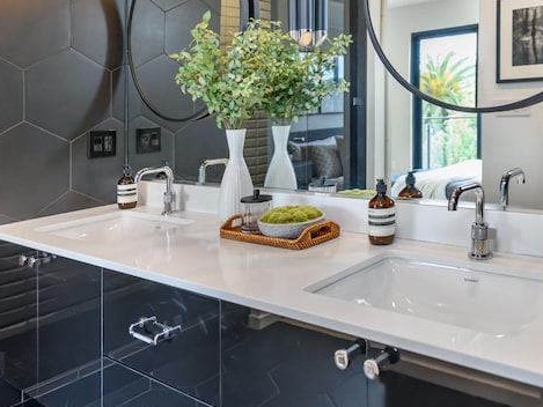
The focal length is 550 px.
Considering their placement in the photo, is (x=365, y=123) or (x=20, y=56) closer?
(x=365, y=123)

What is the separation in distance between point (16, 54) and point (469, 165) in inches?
61.2

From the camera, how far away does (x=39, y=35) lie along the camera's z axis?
6.52 feet

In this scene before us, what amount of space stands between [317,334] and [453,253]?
545 mm

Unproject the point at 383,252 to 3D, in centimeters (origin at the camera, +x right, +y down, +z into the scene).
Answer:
(28, 12, 138)

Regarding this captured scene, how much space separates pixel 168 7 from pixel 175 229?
94cm

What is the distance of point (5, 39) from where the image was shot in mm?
1907

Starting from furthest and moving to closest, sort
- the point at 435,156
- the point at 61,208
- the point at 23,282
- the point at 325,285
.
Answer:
the point at 61,208
the point at 23,282
the point at 435,156
the point at 325,285

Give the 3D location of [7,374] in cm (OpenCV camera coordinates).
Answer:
(-89, 58, 189)

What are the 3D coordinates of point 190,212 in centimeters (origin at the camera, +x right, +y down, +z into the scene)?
(-30, 3, 204)

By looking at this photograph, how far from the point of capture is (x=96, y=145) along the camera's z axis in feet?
7.12

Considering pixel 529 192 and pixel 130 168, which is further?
pixel 130 168

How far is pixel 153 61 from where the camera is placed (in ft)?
7.19

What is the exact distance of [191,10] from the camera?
2094mm

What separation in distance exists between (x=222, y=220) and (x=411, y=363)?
0.99m

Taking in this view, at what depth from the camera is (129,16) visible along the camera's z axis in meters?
2.22

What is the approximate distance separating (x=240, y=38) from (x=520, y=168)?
2.86 ft

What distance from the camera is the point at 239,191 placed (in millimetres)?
1734

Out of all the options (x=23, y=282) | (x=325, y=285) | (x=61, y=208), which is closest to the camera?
(x=325, y=285)

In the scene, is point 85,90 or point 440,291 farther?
point 85,90

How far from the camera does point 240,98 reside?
1629 millimetres

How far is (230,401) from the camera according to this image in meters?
1.12

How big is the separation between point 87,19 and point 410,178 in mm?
1398
